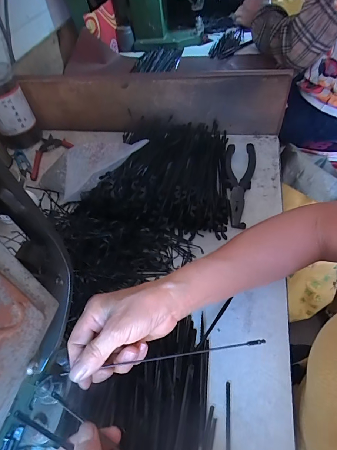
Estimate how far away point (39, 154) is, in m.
0.593
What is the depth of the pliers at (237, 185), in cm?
47.4
